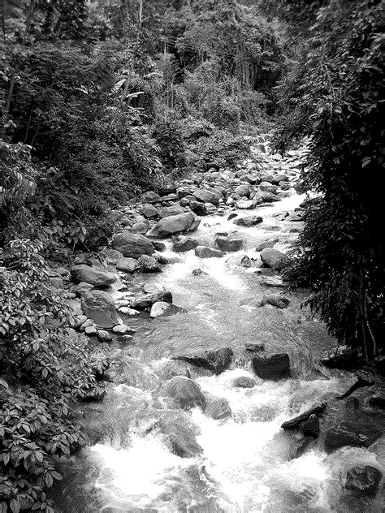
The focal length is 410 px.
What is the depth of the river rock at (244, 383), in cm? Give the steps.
Endpoints: (232, 383), (256, 383)
Actual size ≈ 35.9 cm
Apparent size = 256 - 232 = 24 px
Depth = focal length × actual size / apparent size = 410 × 35.9 / 24 = 613.3 cm
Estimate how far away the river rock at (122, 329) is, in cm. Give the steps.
Endpoints: (112, 331), (131, 329)
Actual size ≈ 35.4 cm
Apparent size = √((131 - 112)² + (331 - 329)²) = 19 px
Depth = focal length × actual size / apparent size = 410 × 35.4 / 19 = 763.9 cm
